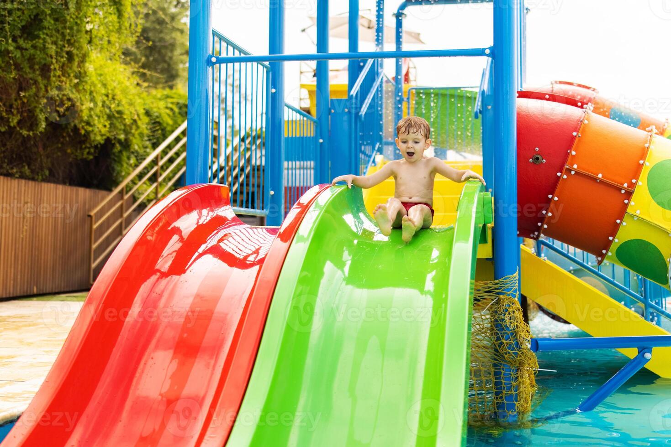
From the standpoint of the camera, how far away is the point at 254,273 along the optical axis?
3158 mm

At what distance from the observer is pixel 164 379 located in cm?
266

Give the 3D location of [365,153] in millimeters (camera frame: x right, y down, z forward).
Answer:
(347, -802, 7070)

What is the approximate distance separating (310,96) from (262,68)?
8.02 m

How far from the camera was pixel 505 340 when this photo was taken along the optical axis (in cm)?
362

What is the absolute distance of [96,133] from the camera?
1057 cm

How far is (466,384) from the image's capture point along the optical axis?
2.35m

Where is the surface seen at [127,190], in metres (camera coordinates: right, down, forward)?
(-4.08, -0.64, 12.07)

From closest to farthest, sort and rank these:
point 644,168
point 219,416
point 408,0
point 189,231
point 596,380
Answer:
point 219,416, point 189,231, point 644,168, point 596,380, point 408,0

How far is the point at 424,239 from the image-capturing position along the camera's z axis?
349 centimetres

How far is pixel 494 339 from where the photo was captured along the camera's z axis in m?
3.65

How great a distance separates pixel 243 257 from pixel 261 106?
210cm

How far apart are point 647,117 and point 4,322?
723cm

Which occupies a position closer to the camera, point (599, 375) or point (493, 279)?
point (493, 279)

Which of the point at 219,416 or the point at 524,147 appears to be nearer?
the point at 219,416

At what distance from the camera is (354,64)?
23.1 ft

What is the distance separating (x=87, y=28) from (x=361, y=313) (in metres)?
8.59

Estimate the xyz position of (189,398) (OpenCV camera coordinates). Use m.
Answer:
(-0.61, 0.73, 2.56)

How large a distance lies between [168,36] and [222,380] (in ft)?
67.2

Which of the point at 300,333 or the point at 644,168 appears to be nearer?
the point at 300,333

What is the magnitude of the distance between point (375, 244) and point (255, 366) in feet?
3.87

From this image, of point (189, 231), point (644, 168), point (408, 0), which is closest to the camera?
point (189, 231)

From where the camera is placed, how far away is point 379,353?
2.69 m
